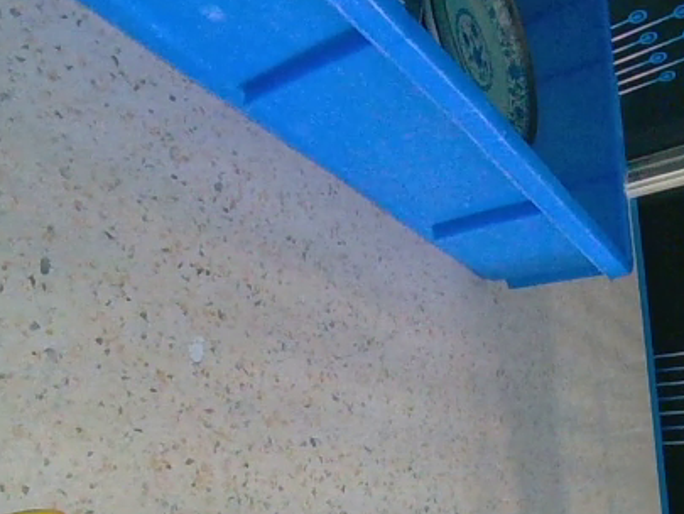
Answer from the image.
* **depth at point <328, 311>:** 31.9 centimetres
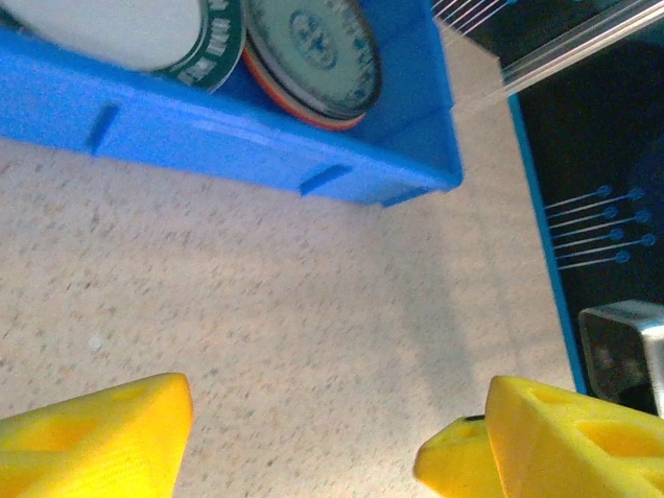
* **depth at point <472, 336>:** 46.6 centimetres
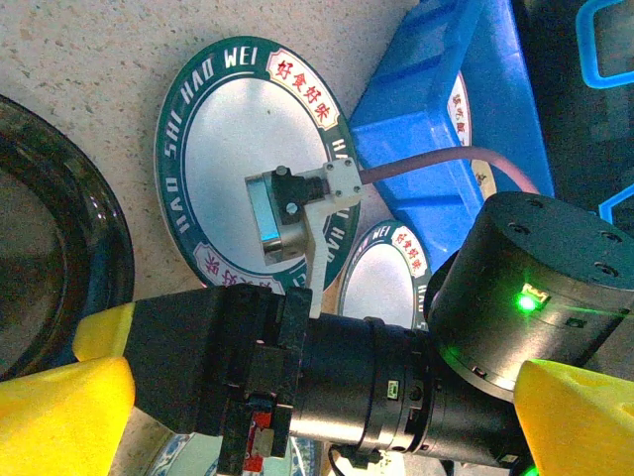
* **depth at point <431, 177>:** 32.7 centimetres
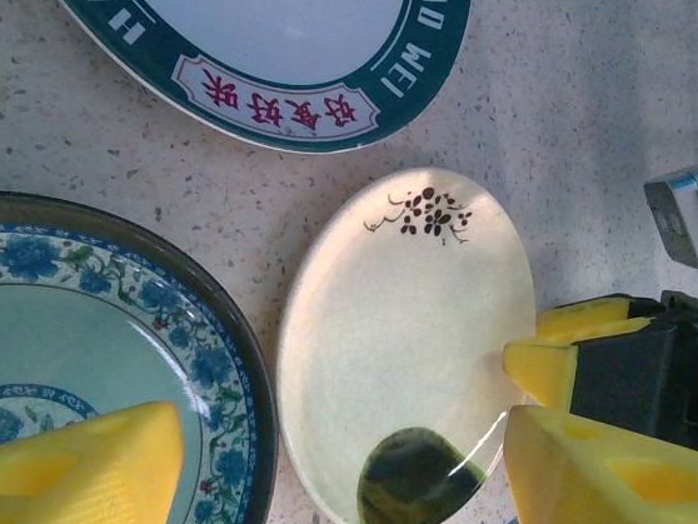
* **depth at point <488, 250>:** 24.3 centimetres
